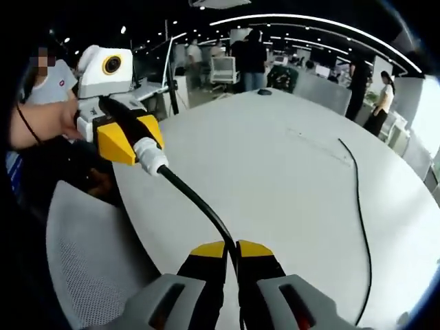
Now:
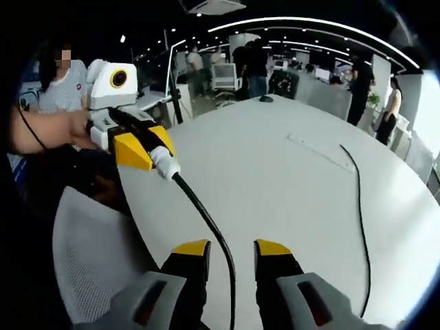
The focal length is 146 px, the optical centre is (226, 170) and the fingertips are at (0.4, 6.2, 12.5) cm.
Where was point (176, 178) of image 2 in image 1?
[163, 171]
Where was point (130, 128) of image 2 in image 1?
[117, 117]
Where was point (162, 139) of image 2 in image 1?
[150, 130]
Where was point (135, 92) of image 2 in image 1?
[129, 80]
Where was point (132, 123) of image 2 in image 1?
[120, 112]
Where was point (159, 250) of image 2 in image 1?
[154, 246]
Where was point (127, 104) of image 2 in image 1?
[119, 92]
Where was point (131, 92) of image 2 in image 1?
[124, 79]
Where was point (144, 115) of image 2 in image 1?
[136, 104]
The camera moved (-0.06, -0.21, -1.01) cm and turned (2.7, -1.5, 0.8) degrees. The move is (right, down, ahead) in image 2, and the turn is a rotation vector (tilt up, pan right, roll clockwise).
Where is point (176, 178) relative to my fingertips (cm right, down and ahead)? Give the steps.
Same point in image 1: (163, 171)
Lens distortion: small
With the camera's turn undone = (163, 171) rotated by (-2.7, 1.5, -0.8) degrees = (167, 179)
Shift in x = 167 - 176 = -9 px, too small to triangulate
Estimated depth ≈ 11.2 cm
Right of the camera ≈ -4.0 cm
Down from the camera ≈ 0.6 cm
From the fingertips = (right, down, depth) - fingertips = (-4.0, 0.6, 11.2) - (0.4, 6.2, 12.5) = (-4.4, -5.6, -1.3) cm
Would closing now pinch that exact spot? no
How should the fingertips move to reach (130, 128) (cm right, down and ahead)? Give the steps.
Same point in image 1: (117, 117)
Lens distortion: too large to triangulate
Estimated depth ≈ 13.6 cm
Right of the camera ≈ -11.1 cm
Down from the camera ≈ -4.9 cm
From the fingertips = (right, down, depth) - fingertips = (-11.1, -4.9, 13.6) - (0.4, 6.2, 12.5) = (-11.5, -11.1, 1.1) cm
Would closing now pinch that exact spot? no
